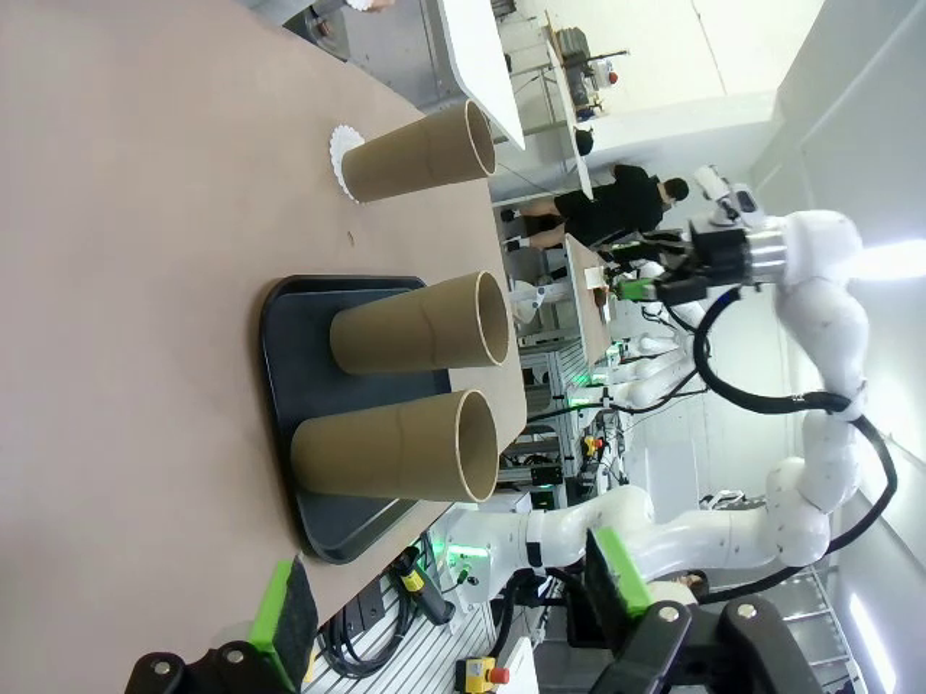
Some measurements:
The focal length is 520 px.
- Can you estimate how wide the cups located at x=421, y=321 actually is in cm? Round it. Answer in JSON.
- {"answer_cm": 7}
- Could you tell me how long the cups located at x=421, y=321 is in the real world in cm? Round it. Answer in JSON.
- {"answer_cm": 17}
